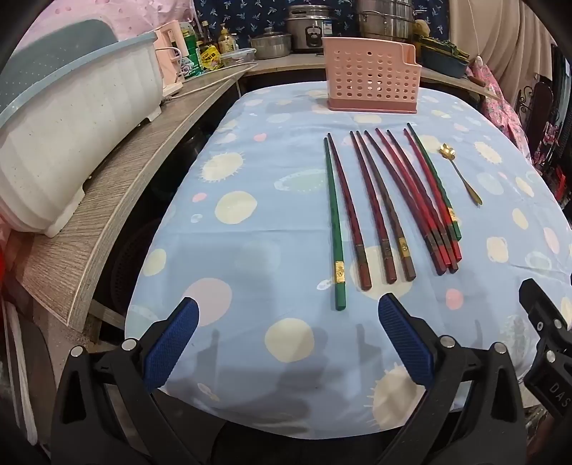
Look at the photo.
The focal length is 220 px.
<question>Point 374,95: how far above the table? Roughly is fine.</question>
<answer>About 0.03 m.</answer>
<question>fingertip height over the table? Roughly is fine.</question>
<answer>About 0.04 m.</answer>
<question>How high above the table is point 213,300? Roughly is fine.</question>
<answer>About 0.00 m.</answer>
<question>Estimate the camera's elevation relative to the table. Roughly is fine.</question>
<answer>About 0.16 m.</answer>
